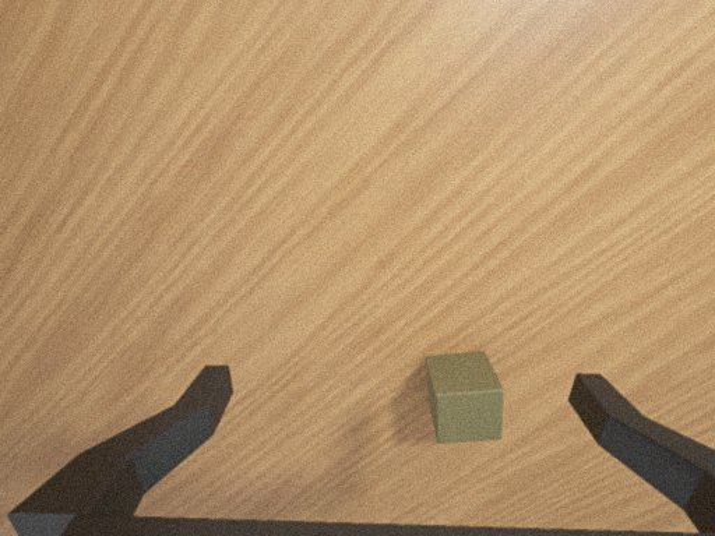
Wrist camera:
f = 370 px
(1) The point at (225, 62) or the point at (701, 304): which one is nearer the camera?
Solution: the point at (225, 62)
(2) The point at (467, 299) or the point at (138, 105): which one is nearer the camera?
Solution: the point at (138, 105)
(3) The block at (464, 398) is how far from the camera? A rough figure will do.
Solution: 21cm
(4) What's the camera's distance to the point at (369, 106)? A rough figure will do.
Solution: 18cm
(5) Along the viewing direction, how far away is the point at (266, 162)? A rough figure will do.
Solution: 20cm
